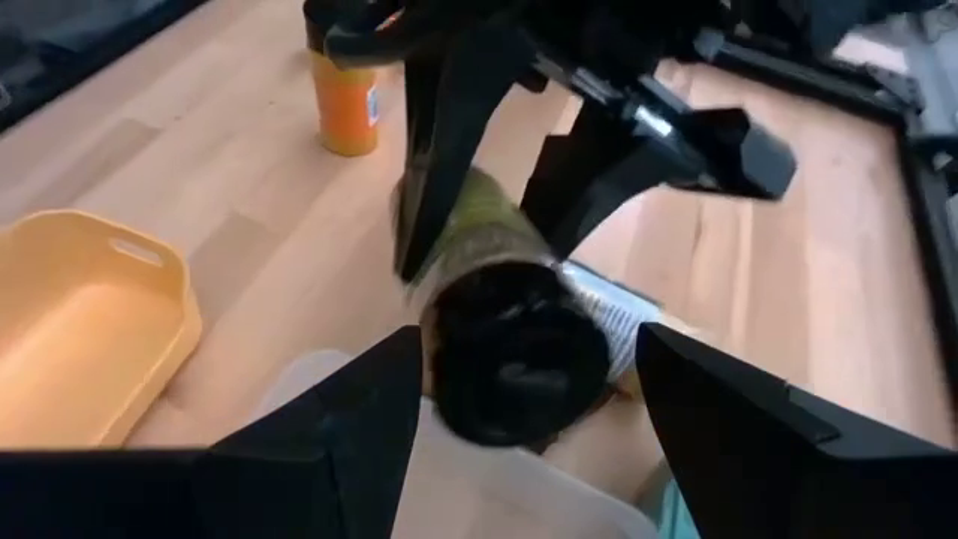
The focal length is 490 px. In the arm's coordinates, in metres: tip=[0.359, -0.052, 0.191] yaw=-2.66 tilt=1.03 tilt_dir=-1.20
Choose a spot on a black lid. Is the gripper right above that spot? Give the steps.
Black lid: pixel (515, 360)
Spot straight below the gripper: (523, 352)
Gap right in the picture: about -0.002 m
Gap up in the picture: about -0.002 m
Picture right, in the arm's axes = (cos(yaw), sin(yaw)) = (cos(-2.66), sin(-2.66)) = (-0.886, -0.463)
Picture up, in the arm's axes = (-sin(yaw), cos(yaw)) = (0.463, -0.886)
Move = gap right * picture right + gap up * picture up = -0.002 * (-0.886, -0.463) + (-0.002) * (0.463, -0.886) = (0.001, 0.003) m
Target = tip + move = (0.359, -0.052) + (0.001, 0.003) = (0.360, -0.049) m
Distance to move = sqrt(0.001^2 + 0.003^2) = 0.003 m
Lined up (within 0.02 m)? 0.003 < 0.02, so yes
